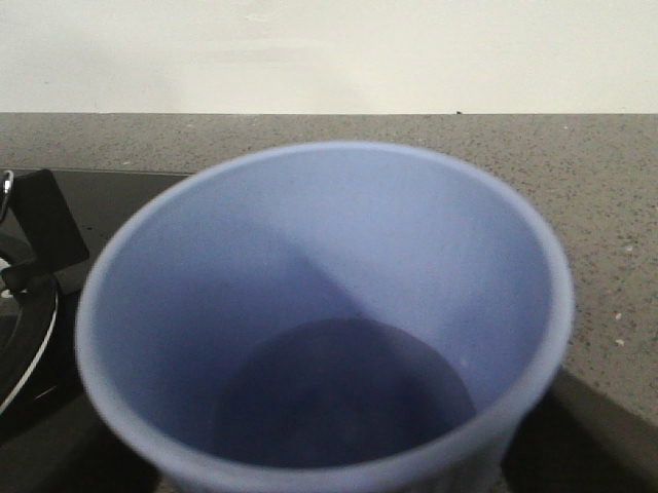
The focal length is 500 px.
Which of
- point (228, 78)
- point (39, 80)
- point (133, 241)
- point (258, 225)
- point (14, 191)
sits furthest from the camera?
point (39, 80)

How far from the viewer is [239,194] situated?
0.130 meters

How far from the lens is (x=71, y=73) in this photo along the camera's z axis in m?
0.411

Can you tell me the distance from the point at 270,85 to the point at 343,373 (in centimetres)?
28.7

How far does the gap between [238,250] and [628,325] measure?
162 millimetres

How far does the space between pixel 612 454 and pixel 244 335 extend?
98 millimetres

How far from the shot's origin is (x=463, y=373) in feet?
0.430

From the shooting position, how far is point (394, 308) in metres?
0.151

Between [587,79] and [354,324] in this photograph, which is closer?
[354,324]

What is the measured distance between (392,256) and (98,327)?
82 mm

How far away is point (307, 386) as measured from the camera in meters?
0.147

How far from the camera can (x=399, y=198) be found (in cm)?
14.1

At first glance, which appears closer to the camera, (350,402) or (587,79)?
(350,402)

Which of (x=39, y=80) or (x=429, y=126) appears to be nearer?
(x=429, y=126)

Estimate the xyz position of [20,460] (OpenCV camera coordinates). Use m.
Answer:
(-0.045, 0.032, 0.073)

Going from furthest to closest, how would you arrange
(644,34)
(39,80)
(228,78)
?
(39,80) > (228,78) > (644,34)

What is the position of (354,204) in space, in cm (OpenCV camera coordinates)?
(0.6, -0.9, 14.4)

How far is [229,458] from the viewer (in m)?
0.126

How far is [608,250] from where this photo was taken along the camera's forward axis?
9.43 inches

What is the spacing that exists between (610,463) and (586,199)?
228 mm

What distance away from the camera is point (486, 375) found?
0.394ft

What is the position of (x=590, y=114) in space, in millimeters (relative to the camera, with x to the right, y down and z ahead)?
(175, -83, 345)
